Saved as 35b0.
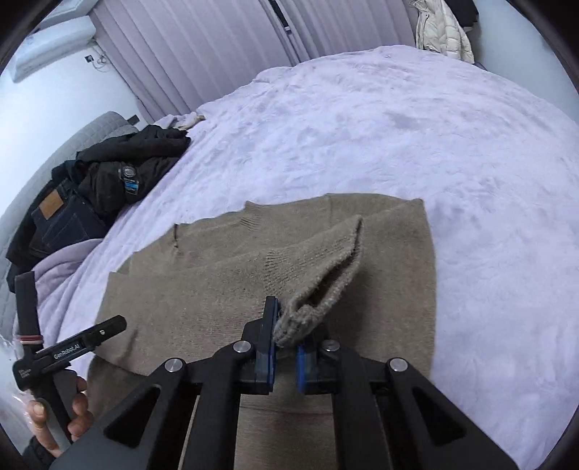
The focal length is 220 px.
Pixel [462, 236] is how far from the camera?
~13.5 cm
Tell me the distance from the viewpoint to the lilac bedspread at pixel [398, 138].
~22.7 cm
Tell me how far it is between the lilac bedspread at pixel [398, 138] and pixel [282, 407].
~30.1 cm
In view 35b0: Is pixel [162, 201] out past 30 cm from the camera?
Yes
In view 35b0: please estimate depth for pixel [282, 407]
~11.7 cm
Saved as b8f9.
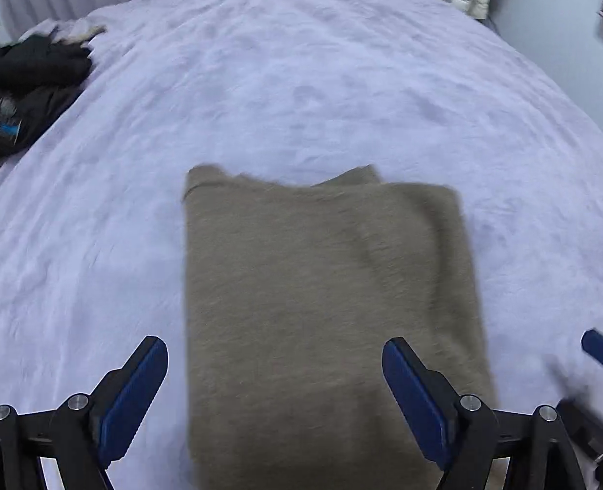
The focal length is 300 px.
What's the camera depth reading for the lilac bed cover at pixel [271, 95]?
~34.8 cm
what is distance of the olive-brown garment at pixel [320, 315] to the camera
~18.7 cm
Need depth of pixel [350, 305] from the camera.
~19.2 cm
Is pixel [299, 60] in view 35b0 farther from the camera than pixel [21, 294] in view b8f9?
Yes
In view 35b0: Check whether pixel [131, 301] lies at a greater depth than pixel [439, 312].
Yes
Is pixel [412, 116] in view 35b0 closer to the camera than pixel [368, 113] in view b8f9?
Yes
